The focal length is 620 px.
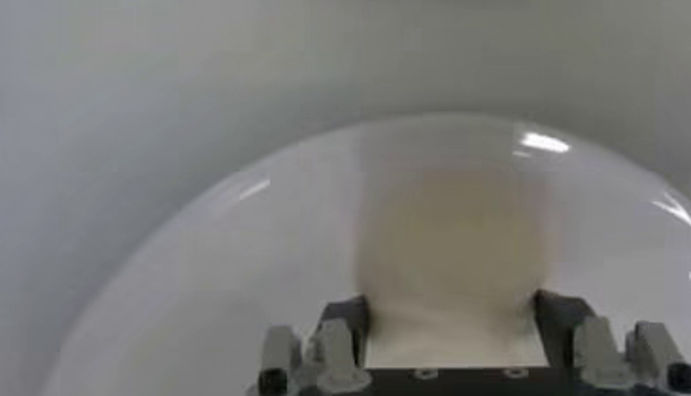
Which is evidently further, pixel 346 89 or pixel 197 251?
pixel 346 89

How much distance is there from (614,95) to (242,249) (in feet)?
0.563

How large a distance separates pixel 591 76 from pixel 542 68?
0.023 m

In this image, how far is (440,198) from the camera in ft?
0.784

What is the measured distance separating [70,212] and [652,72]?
9.90 inches

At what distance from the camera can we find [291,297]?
246 mm

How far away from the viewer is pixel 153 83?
0.846 feet

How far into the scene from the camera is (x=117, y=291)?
0.235 metres

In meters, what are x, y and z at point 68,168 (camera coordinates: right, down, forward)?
(-0.106, -0.012, 0.257)

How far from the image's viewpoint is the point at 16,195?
25.7 centimetres

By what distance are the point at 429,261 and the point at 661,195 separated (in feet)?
0.322

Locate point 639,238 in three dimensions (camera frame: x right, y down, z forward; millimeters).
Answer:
(121, 17, 243)

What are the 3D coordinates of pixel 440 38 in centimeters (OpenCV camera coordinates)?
(4.1, -6.8, 26.1)

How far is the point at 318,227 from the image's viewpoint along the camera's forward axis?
24.2 cm

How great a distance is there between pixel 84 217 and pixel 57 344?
4.9 cm

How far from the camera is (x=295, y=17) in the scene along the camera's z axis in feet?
0.852

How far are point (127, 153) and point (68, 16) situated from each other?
0.194ft

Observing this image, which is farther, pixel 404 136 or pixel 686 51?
pixel 686 51

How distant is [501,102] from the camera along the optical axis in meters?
0.262

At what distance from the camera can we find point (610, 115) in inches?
10.35
